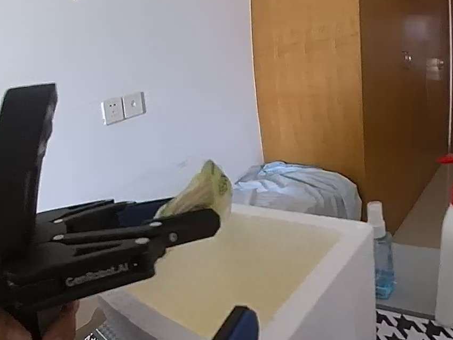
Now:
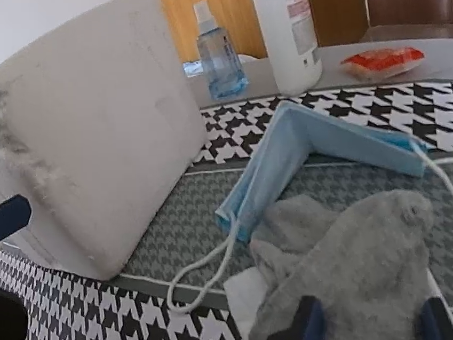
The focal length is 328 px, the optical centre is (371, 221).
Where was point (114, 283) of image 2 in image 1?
out of view
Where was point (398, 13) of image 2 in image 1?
out of view
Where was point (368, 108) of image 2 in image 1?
out of view
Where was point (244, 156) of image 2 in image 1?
out of view
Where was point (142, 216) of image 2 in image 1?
out of view
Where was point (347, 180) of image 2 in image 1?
out of view
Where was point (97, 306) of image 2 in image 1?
out of view
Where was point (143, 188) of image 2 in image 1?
out of view
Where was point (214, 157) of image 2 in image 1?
out of view
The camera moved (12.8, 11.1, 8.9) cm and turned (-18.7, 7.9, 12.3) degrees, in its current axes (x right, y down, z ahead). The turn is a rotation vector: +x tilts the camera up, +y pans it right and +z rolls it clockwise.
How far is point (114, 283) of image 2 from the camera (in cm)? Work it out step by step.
Same point in image 1: out of view, so can't triangulate
Depth by eye ~ 16.9 cm
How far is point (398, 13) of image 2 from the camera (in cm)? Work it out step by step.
Same point in image 1: out of view, so can't triangulate
Depth by eye ~ 312.3 cm
